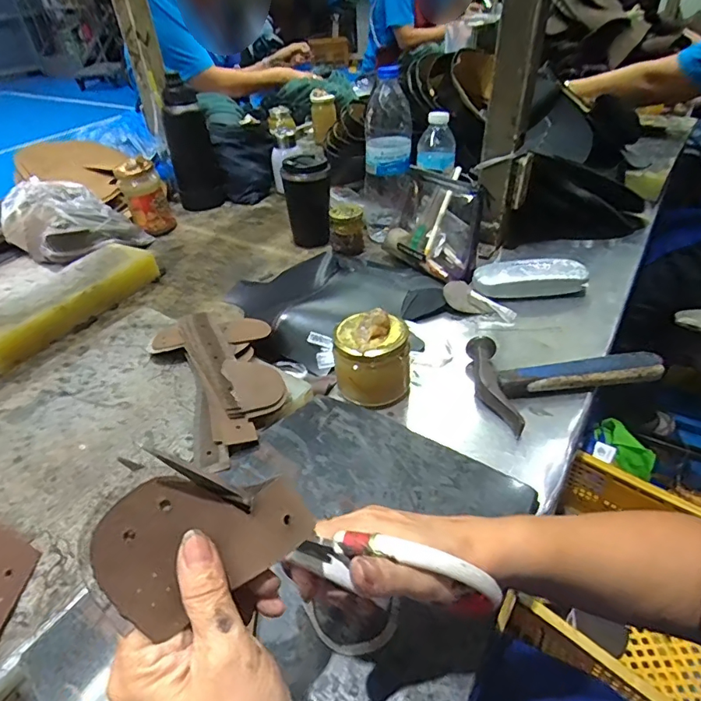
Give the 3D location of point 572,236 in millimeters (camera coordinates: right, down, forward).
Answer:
(389, -200, 833)

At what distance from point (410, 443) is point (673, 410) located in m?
1.435

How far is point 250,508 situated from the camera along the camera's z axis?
227 millimetres

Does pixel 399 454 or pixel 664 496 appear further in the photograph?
pixel 664 496

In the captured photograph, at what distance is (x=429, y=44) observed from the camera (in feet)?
6.105

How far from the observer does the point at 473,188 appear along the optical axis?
66.8cm

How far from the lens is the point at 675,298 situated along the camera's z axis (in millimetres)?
1070

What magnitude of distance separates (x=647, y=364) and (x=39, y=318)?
0.803m

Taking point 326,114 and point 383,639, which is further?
point 326,114

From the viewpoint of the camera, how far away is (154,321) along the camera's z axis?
634mm

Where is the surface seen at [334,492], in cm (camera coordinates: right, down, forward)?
(-1.4, 12.3, 41.1)

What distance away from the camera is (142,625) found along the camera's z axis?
0.195 metres

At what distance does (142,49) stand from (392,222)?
2.194 ft

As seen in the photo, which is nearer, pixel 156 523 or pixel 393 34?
pixel 156 523

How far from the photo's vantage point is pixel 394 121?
0.779m

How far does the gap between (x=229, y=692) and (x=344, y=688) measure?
0.157 m

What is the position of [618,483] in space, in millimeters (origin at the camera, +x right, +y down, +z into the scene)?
(541, 269, 959)

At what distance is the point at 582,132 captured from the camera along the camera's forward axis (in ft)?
2.810

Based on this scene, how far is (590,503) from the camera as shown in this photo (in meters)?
1.040

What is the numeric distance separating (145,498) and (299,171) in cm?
69.3

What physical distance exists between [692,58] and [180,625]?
3.924 ft

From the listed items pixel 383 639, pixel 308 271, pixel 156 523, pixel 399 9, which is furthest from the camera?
pixel 399 9

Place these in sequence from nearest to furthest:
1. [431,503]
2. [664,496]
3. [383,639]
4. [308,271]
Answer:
[383,639] < [431,503] < [308,271] < [664,496]
